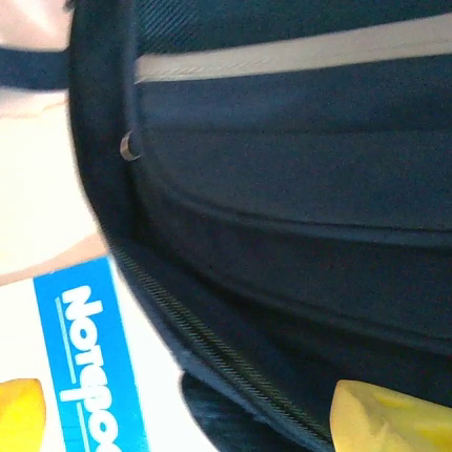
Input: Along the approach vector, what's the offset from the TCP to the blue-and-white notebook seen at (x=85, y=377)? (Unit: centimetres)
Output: The approach-axis offset between the TCP and the blue-and-white notebook seen at (x=85, y=377) is 11.1 centimetres.
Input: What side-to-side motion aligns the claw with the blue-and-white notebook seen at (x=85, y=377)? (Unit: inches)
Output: The TCP must translate sideways to align with the blue-and-white notebook seen at (x=85, y=377), by 2.3 inches to the left.
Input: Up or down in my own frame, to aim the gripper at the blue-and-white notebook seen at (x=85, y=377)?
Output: For pointing at the blue-and-white notebook seen at (x=85, y=377), the required vertical shift in the tool frame is down.
